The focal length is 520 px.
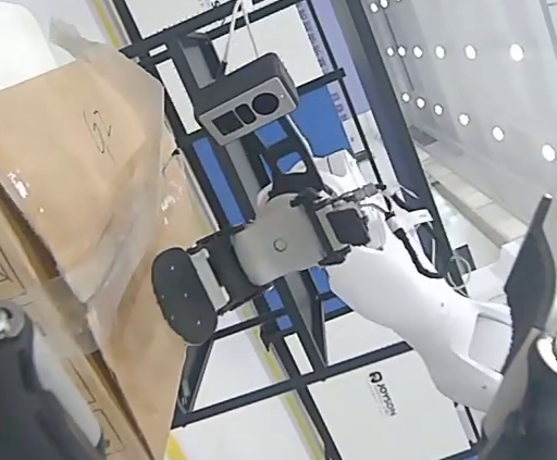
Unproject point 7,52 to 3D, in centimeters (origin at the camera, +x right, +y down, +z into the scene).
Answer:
(-33.9, -22.0, 62.9)

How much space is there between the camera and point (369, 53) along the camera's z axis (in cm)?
95.6

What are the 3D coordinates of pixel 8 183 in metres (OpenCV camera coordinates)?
(-0.134, -0.023, 0.257)

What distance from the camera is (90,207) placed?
0.323 metres

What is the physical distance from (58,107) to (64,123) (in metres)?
0.013

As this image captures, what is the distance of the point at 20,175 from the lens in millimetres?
267

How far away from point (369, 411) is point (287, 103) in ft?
11.928

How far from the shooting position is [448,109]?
6314 millimetres

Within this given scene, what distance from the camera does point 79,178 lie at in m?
0.323

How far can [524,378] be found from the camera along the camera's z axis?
8.2 centimetres

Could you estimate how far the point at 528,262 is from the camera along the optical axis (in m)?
0.107

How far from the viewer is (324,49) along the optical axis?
311.7 centimetres

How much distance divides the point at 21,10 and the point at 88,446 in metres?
0.783

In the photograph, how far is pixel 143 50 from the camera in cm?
94.5

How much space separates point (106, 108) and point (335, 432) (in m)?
3.684

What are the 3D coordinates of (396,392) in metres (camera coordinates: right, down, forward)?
(0.799, 1.092, 3.609)
